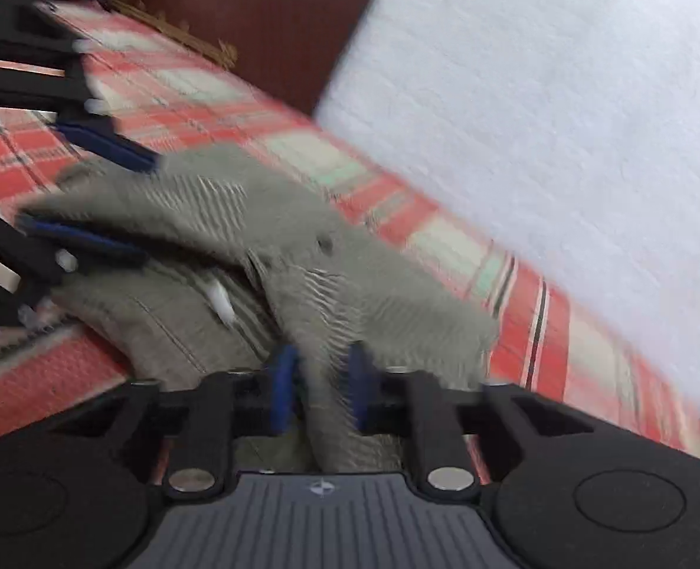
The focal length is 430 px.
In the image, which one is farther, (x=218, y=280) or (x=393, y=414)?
(x=218, y=280)

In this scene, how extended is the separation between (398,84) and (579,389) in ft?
1.502

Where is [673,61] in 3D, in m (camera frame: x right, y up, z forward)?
(0.427, 0.273, 0.407)

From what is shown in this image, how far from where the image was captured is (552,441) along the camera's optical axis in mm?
66

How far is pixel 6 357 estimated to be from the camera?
0.520ft

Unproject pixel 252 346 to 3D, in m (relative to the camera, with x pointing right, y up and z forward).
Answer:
(-0.038, -0.025, 0.170)

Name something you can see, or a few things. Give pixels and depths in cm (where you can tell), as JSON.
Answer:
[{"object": "white brick wall", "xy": [576, 41], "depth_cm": 45.8}, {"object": "garment", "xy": [252, 229]}]

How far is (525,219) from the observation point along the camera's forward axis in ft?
1.879

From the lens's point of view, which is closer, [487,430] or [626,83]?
[487,430]

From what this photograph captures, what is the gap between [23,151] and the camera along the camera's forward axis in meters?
0.270

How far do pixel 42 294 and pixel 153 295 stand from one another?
5.1cm

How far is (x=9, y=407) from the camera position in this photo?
0.471 feet

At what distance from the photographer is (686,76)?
40.6 cm

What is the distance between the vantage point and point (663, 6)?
384mm

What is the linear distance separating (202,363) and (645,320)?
1.998ft

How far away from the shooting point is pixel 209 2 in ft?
2.080

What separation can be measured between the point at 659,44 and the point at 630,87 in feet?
0.259

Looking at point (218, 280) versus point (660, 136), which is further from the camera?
point (660, 136)
